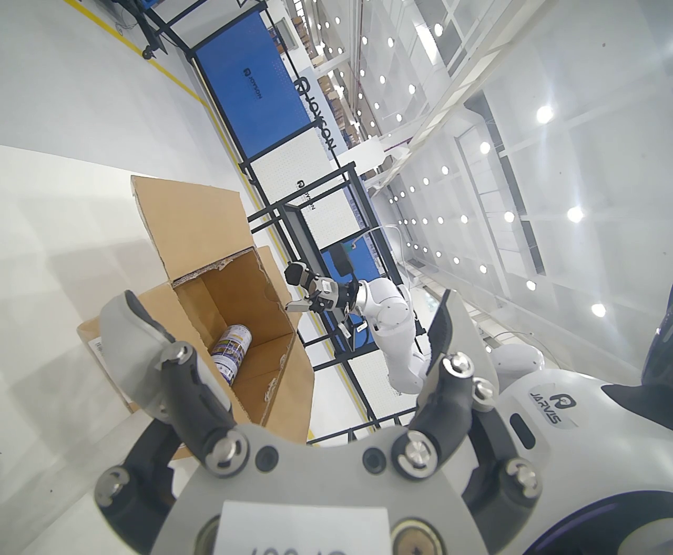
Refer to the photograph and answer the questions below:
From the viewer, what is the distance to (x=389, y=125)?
557.4 cm

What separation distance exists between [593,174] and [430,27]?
336.2cm

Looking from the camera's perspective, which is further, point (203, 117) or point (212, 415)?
point (203, 117)

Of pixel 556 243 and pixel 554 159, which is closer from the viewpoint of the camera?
pixel 554 159

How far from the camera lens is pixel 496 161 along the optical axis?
4367 mm

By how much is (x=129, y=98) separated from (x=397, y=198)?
18.737ft

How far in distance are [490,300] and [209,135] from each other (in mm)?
6364

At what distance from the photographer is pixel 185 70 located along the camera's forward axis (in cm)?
271.7

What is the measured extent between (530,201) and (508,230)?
0.667 m

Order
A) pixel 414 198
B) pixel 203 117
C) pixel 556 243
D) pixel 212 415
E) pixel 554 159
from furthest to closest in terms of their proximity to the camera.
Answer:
pixel 414 198 → pixel 556 243 → pixel 554 159 → pixel 203 117 → pixel 212 415

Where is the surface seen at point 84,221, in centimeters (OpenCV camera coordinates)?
(-36.9, -9.5, 37.2)

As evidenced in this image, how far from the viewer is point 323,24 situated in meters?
4.633

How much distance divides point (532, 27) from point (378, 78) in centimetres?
278.8

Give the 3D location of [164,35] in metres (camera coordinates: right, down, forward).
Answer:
(-1.690, -2.664, 2.467)

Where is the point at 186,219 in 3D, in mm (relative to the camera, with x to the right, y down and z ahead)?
(-184, -85, 339)

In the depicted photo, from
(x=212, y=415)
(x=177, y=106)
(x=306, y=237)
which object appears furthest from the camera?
(x=177, y=106)

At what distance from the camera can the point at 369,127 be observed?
5.683 m

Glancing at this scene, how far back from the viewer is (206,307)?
1.889 ft

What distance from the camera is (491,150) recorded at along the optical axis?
4.345 metres

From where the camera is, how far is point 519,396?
1.408 feet

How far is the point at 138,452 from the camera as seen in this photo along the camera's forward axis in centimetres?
7.5

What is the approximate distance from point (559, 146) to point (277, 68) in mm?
4163
